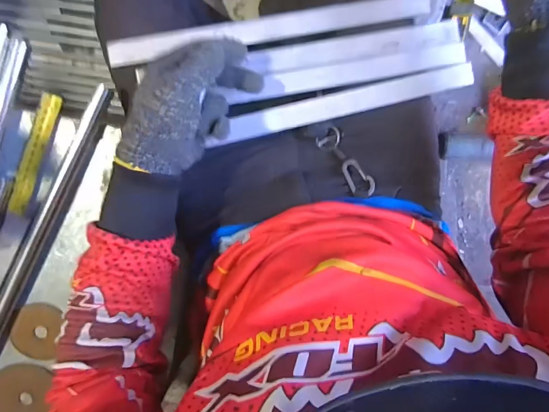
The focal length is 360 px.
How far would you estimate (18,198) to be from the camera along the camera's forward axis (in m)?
0.446

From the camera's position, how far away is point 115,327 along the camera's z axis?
13.40 inches

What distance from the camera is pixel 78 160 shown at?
0.430 meters

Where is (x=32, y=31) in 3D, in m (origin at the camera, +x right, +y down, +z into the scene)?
(-0.570, -0.414, 0.912)

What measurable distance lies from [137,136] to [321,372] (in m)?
0.245

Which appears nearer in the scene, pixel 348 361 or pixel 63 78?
pixel 348 361

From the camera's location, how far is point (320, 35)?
42.0 centimetres

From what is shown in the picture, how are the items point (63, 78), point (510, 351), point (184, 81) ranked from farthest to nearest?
point (63, 78), point (184, 81), point (510, 351)

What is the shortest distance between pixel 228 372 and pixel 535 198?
1.034 ft

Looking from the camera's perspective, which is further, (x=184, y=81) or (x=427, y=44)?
(x=427, y=44)

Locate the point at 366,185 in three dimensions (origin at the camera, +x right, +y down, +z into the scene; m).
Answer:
(0.108, -0.023, 0.413)

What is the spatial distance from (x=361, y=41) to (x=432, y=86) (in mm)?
101

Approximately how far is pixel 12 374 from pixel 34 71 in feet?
2.381

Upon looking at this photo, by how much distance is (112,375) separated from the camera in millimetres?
334

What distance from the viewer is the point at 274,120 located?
0.426 metres

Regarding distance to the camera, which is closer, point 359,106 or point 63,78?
point 359,106

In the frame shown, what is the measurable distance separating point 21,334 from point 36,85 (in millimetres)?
681

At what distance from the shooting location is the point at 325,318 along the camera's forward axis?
0.961 ft

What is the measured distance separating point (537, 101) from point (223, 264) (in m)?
0.347

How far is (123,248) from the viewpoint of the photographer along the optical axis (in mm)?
339

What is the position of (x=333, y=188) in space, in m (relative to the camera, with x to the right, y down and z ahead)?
(0.069, -0.020, 0.414)

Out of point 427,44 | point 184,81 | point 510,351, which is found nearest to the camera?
point 510,351

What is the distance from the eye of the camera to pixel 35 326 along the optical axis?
472 millimetres
